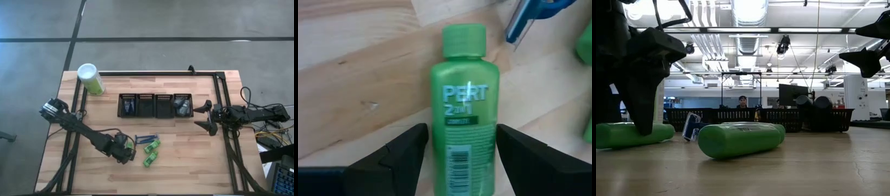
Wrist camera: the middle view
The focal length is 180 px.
Operator: Determine how far the end effector tips are from the bright green tube at (465, 119). Tell me briefly.
Robot: 0.031 meters from the fingertips.
